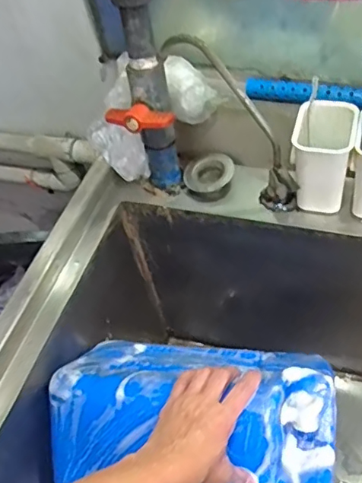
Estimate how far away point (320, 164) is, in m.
0.612
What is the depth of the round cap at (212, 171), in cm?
73.2
